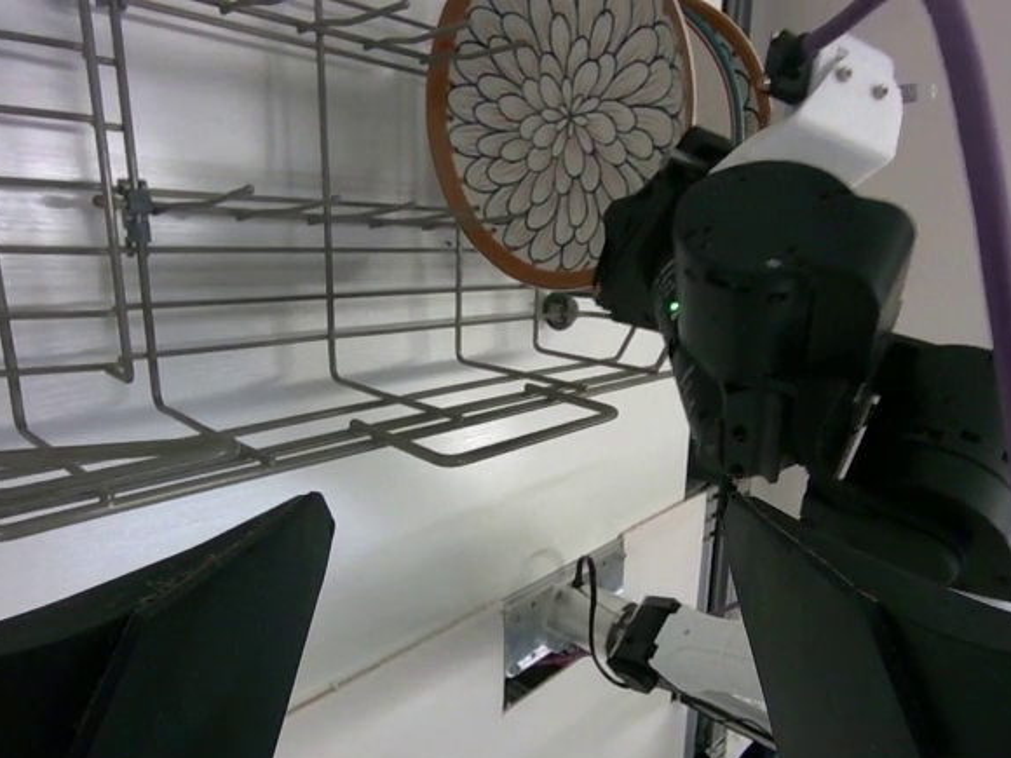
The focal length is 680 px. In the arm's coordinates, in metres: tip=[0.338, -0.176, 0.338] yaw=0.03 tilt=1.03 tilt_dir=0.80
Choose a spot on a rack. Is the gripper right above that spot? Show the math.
Rack: pixel (122, 314)
Where the gripper would land: (66, 369)
Gap right in the picture ≈ 0.014 m
Gap up in the picture ≈ 0.030 m
Picture right, in the arm's axes = (cos(yaw), sin(yaw)) = (cos(0.03), sin(0.03)) = (1.000, 0.030)
Picture up, in the arm's axes = (-sin(yaw), cos(yaw)) = (-0.030, 1.000)
Move = gap right · picture right + gap up · picture up = 0.014 · (1.000, 0.030) + 0.030 · (-0.030, 1.000) = (0.013, 0.030) m
New position = tip + move = (0.338, -0.176) + (0.013, 0.030) = (0.351, -0.146) m
Length of the move = √(0.013² + 0.030²) = 0.033 m
Lined up (within 0.02 m)? 0.033 ≥ 0.02, so no
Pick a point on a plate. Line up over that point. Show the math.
Plate: pixel (544, 68)
Where the gripper would land: (66, 369)
Gap right in the picture ≈ 0.258 m
Gap up in the picture ≈ 0.172 m
Picture right, in the arm's axes = (cos(yaw), sin(yaw)) = (cos(0.03), sin(0.03)) = (1.000, 0.030)
Picture up, in the arm's axes = (-sin(yaw), cos(yaw)) = (-0.030, 1.000)
Move = gap right · picture right + gap up · picture up = 0.258 · (1.000, 0.030) + 0.172 · (-0.030, 1.000) = (0.253, 0.180) m
New position = tip + move = (0.338, -0.176) + (0.253, 0.180) = (0.591, 0.004) m
Length of the move = √(0.253² + 0.180²) = 0.310 m
Lined up already (within 0.02 m)? 0.310 ≥ 0.02, so no
